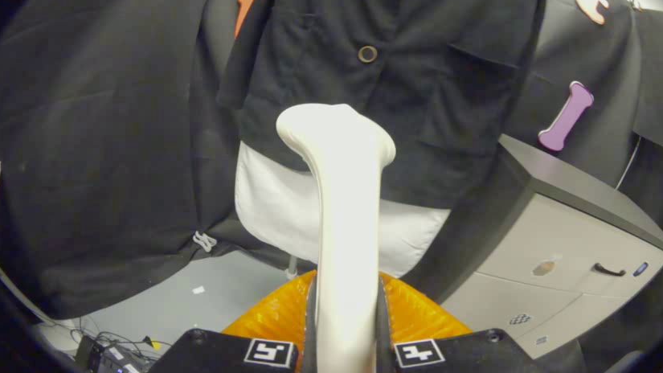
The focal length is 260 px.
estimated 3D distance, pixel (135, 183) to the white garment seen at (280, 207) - 87.3cm
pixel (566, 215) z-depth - 21.9cm
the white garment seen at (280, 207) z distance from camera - 40.4cm
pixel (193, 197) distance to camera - 121.3cm
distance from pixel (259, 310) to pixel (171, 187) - 119.3cm
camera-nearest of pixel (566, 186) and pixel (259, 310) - Pixel (259, 310)
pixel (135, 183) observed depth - 87.1cm
